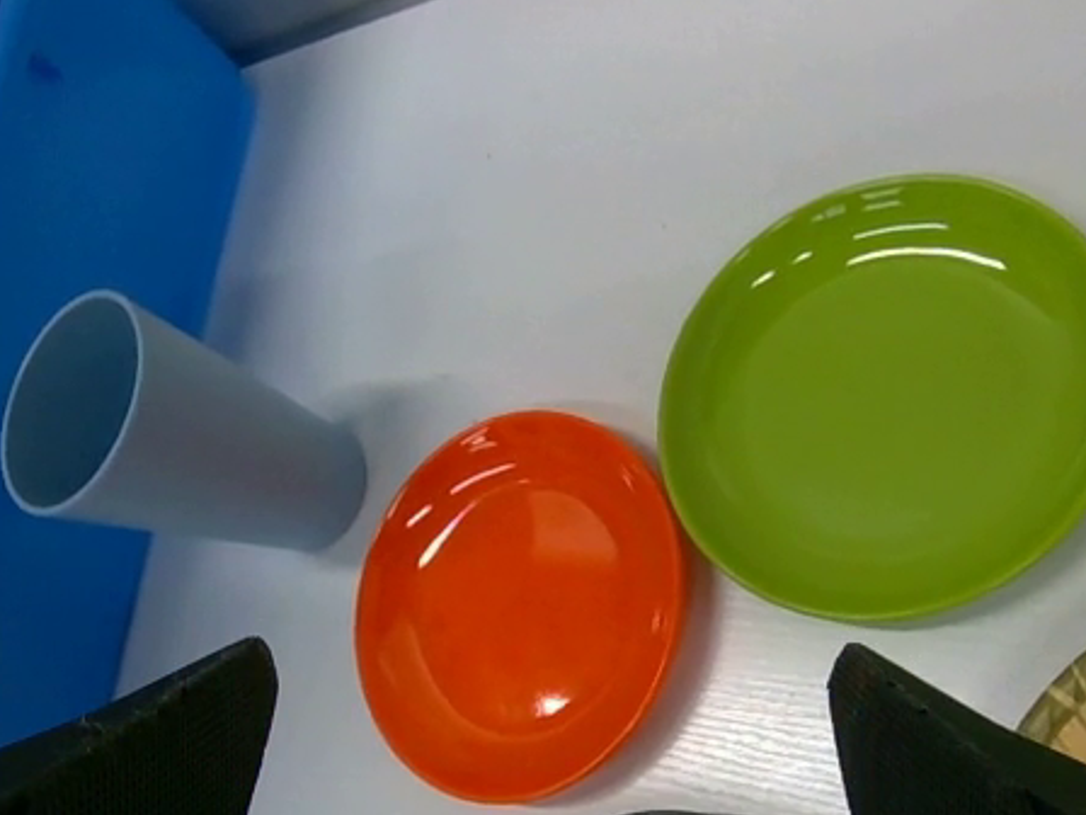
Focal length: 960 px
how wide would u say the green plate seen at <900, 379> is
Answer in a sentence.
Answer: The true width of the green plate seen at <900, 379> is 14.9 centimeters.
